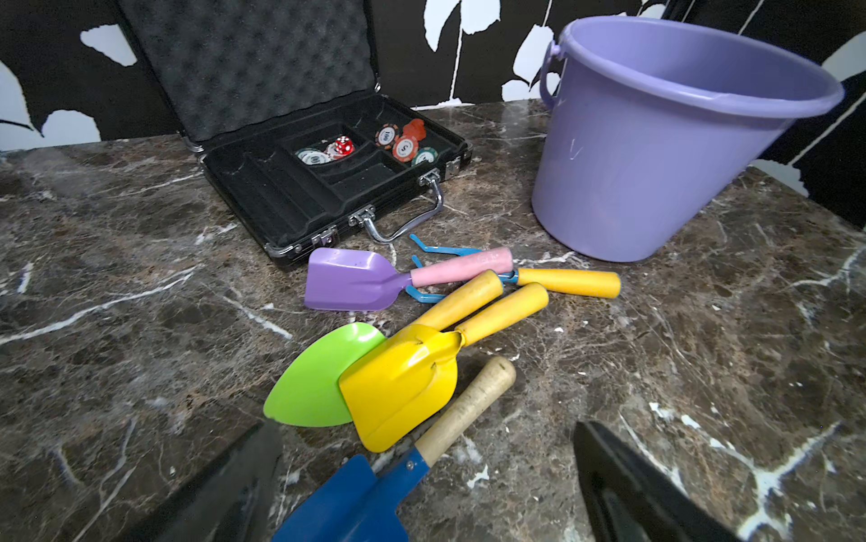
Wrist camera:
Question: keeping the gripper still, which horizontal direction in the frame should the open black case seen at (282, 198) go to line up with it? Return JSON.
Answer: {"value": "right"}

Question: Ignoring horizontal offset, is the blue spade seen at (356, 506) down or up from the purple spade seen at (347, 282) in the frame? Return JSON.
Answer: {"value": "down"}

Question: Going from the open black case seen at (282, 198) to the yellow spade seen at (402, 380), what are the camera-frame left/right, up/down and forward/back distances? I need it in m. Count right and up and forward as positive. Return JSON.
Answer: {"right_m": 0.153, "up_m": -0.154, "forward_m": -0.132}

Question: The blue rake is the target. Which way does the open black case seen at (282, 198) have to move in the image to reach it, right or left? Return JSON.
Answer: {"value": "right"}

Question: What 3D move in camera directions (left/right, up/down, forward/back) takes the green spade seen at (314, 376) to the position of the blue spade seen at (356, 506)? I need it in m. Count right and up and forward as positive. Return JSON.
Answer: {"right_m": 0.042, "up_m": -0.063, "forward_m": -0.042}

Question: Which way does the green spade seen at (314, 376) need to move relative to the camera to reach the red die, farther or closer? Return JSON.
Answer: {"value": "farther"}

